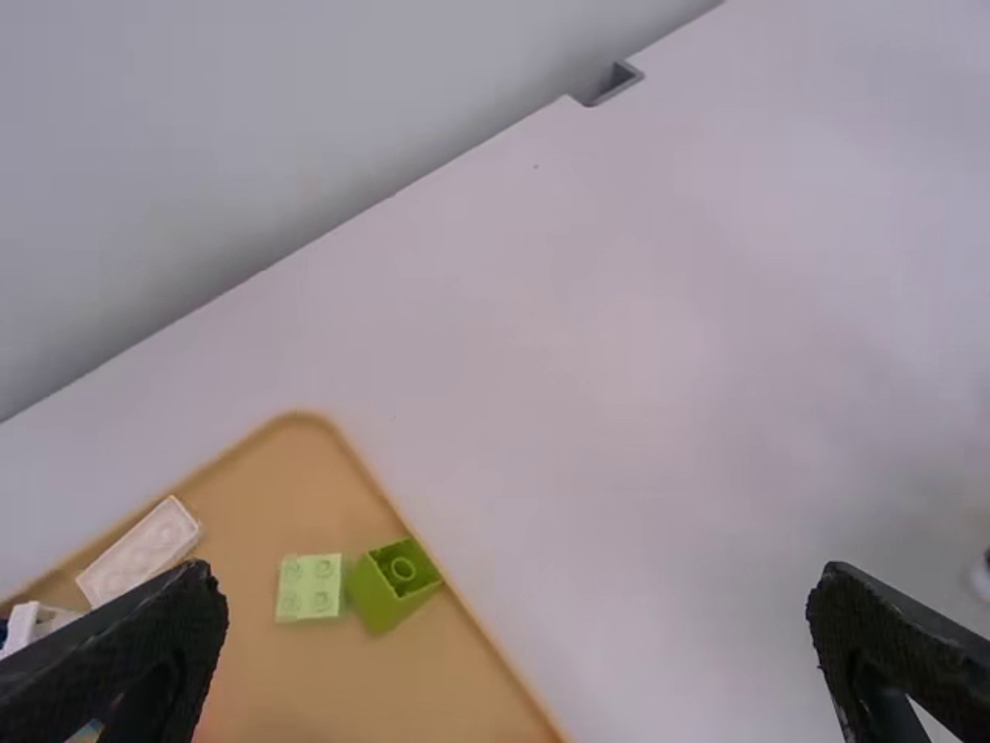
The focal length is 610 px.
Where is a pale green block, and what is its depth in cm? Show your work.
Position in the image: (311, 588)
Edge pixels: (308, 554), (308, 619)
Size in pixels = 619 − 554 = 65 px
True size ≈ 3.3 cm
Distance from the camera = focal length × true size ÷ size in pixels = 610 × 3.3 ÷ 65 = 31.0 cm
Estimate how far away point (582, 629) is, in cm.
31.2
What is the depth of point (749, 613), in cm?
30.9
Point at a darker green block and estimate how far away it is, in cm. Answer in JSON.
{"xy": [395, 582], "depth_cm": 30.6}
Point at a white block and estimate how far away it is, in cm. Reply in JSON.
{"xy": [141, 548], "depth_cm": 33.7}
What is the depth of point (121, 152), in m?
0.362
